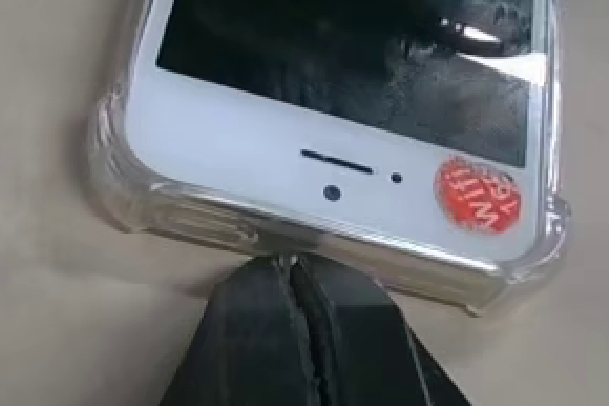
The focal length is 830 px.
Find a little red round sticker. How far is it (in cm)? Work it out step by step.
Position in the image: (479, 196)
Edge pixels: (435, 182), (519, 216)
Size in the image = √((519 - 435)² + (216 - 182)²) = 91 px
Physical size ≈ 1.2 cm
Depth = focal length · physical size / size in the image = 830 · 1.2 / 91 = 10.9 cm
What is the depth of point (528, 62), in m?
0.115
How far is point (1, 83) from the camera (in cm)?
10.1
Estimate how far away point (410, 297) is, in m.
0.105
